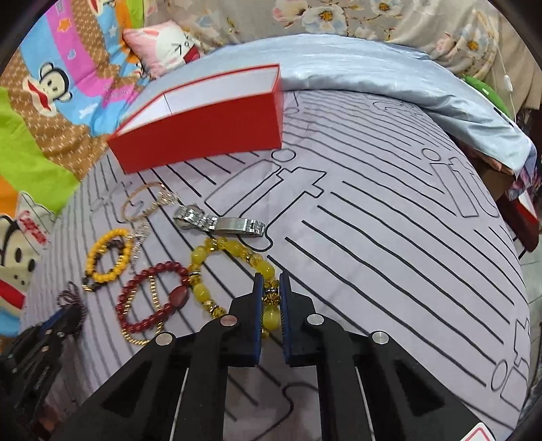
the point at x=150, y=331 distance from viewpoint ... 121 millimeters
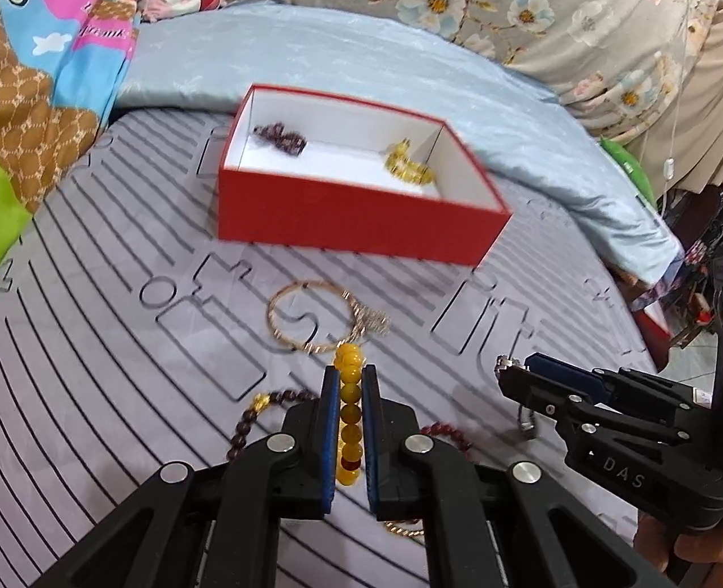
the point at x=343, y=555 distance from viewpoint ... 144 millimeters
